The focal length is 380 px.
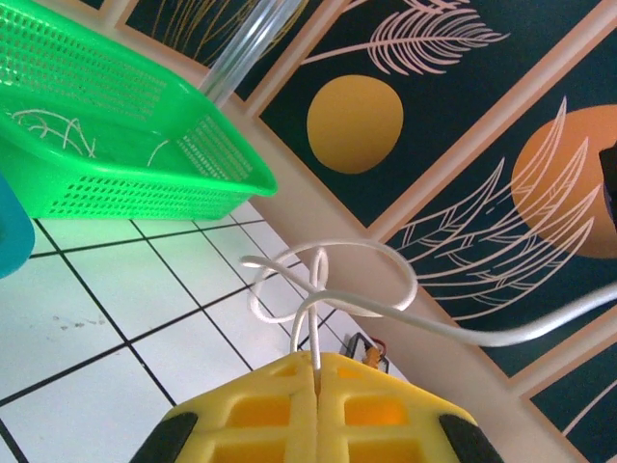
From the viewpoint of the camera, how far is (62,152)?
262mm

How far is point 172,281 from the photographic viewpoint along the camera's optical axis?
39.8 centimetres

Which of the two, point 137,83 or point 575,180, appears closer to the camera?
point 137,83

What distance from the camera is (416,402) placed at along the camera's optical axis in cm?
6.7

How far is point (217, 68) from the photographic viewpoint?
0.733 meters

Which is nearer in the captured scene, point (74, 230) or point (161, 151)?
point (74, 230)

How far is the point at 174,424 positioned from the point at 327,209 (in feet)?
2.191

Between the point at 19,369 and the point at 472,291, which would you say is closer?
the point at 19,369

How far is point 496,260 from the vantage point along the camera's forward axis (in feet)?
2.064

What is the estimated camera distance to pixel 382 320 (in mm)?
698

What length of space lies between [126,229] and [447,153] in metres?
0.508

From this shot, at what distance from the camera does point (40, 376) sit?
0.798ft

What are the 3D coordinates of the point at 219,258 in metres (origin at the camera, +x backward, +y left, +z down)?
(-0.491, 0.112, 0.033)

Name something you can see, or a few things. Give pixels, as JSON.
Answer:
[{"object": "white cable", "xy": [319, 270]}]

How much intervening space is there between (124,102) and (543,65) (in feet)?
2.068

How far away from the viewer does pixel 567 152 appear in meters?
0.581

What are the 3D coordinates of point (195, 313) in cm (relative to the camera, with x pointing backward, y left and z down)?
(-38.8, 11.4, 8.1)

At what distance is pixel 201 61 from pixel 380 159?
37.5cm
